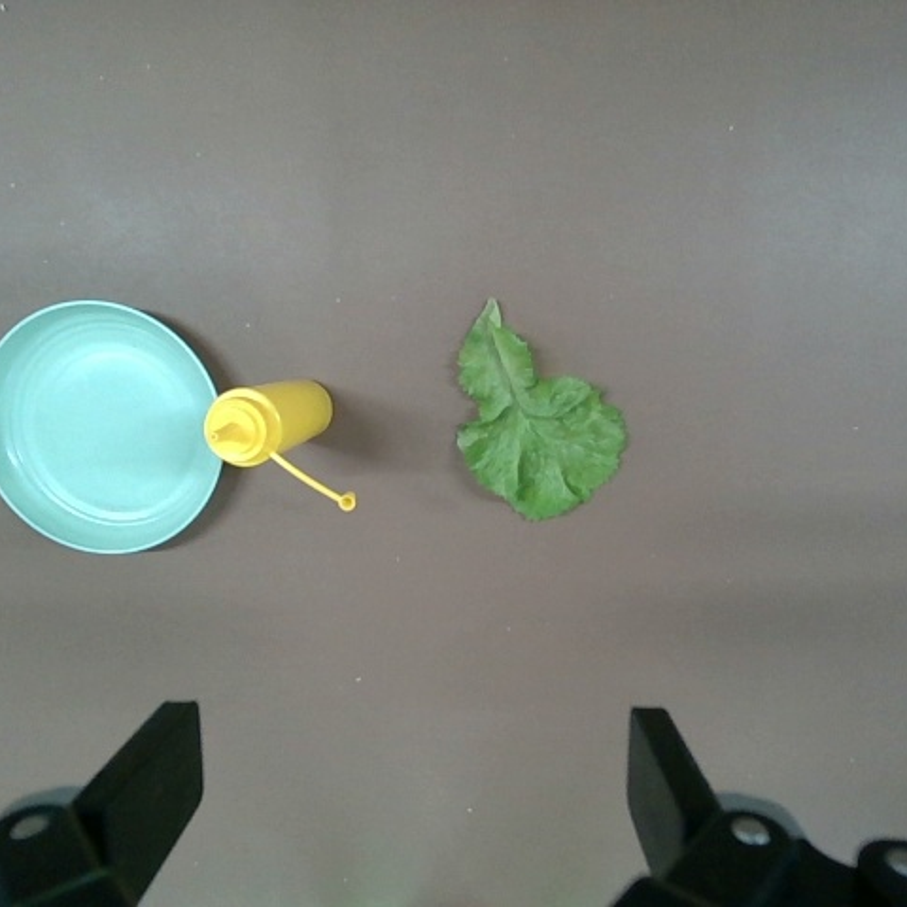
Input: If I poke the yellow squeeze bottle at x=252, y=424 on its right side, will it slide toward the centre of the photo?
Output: No.
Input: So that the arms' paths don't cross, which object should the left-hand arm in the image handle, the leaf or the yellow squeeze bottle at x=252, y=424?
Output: The yellow squeeze bottle.
